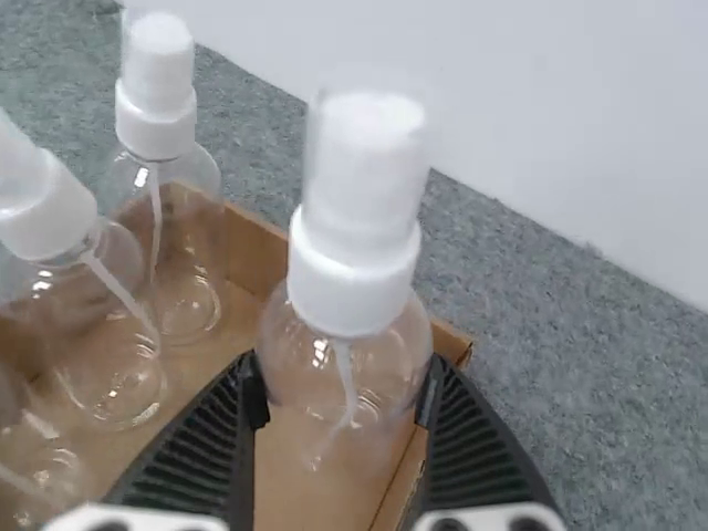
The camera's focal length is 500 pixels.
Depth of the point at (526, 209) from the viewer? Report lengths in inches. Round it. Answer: 13
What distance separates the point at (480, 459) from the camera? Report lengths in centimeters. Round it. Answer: 9
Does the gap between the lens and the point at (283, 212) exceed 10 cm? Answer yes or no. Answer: yes
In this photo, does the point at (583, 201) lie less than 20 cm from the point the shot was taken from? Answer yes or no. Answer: no
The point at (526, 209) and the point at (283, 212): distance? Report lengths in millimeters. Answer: 164
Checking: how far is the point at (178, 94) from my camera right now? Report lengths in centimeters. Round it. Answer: 14
